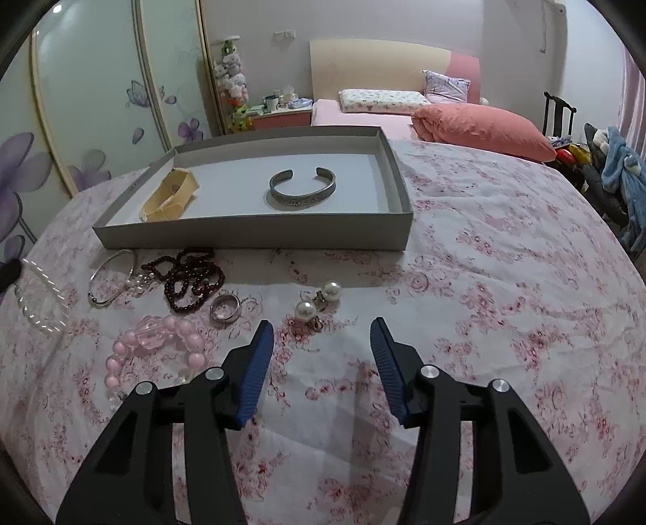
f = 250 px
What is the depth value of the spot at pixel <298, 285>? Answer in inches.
6.6

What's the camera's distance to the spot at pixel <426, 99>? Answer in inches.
57.7

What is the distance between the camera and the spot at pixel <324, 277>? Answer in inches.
6.7

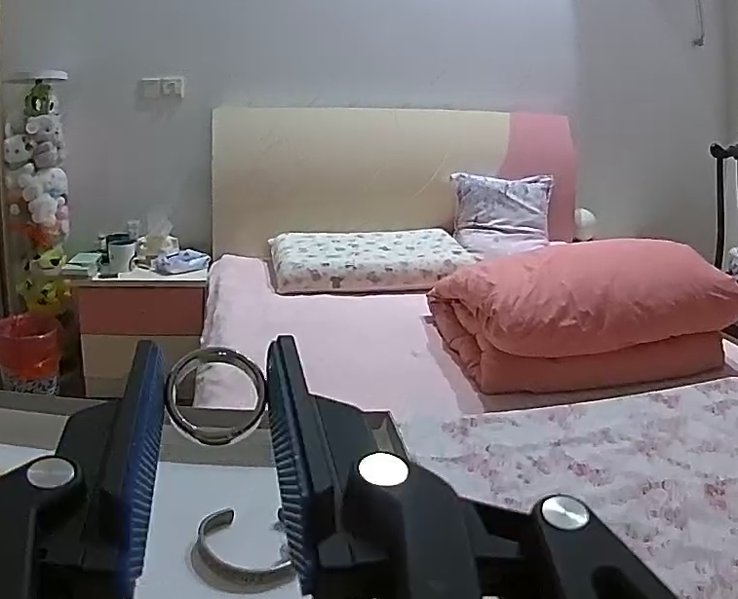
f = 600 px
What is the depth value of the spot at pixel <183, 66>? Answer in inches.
82.0

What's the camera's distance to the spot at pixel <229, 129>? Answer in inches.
83.9

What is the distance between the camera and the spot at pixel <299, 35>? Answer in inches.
84.5

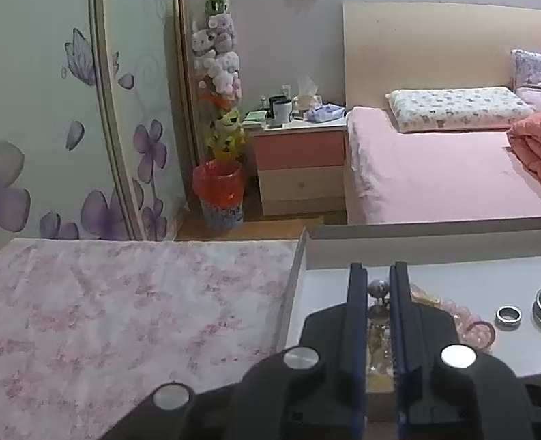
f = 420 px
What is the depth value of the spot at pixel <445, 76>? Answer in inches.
78.2

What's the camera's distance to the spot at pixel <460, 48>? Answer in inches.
75.3

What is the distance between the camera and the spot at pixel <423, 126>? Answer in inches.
67.6

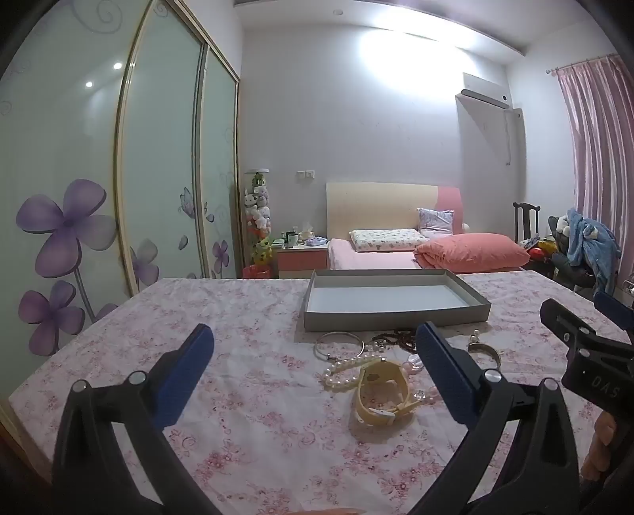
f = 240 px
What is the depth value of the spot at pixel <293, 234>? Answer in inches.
90.3

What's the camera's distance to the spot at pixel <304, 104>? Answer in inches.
84.2

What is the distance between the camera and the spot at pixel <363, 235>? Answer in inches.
84.5

